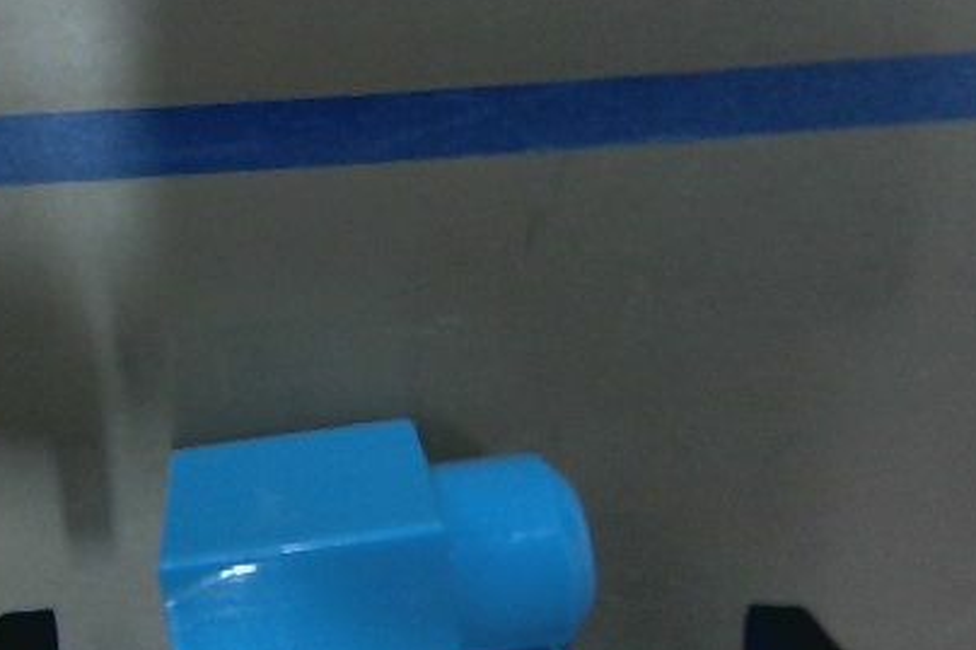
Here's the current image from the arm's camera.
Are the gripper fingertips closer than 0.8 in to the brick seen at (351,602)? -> Nope.
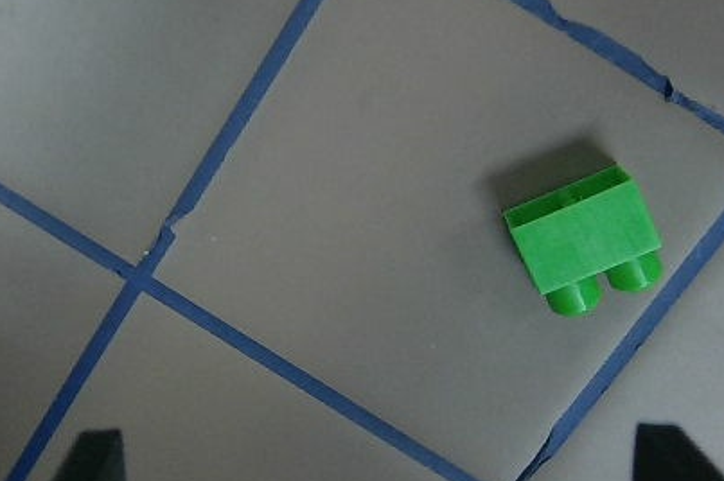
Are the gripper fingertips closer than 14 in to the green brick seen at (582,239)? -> Yep.
